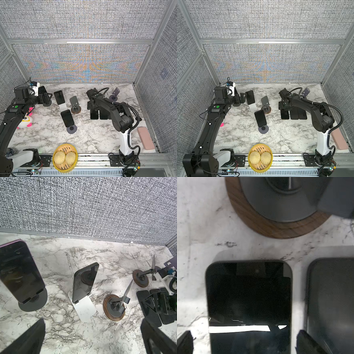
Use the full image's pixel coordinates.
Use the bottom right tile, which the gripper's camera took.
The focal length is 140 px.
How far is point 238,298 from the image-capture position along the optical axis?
11.2cm

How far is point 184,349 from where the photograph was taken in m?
0.08

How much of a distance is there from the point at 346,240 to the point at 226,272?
0.10 meters

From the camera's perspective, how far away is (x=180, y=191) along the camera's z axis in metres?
0.10

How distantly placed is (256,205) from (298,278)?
68mm

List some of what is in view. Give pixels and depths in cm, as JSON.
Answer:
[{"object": "black phone", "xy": [248, 305], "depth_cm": 11.5}]

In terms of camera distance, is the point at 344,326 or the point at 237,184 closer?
the point at 237,184

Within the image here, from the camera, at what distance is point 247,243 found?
0.11 m

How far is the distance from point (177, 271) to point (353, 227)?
0.15m

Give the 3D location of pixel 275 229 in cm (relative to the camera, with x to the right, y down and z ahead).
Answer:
(0.6, -2.7, 10.7)

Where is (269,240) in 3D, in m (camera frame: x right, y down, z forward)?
(0.002, -0.020, 0.115)

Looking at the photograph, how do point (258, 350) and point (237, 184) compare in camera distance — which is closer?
point (237, 184)

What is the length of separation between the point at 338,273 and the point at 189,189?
0.14m

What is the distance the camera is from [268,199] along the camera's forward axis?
0.10 meters

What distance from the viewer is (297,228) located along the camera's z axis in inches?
4.30

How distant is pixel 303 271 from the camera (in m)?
0.12

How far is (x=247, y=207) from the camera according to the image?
101mm
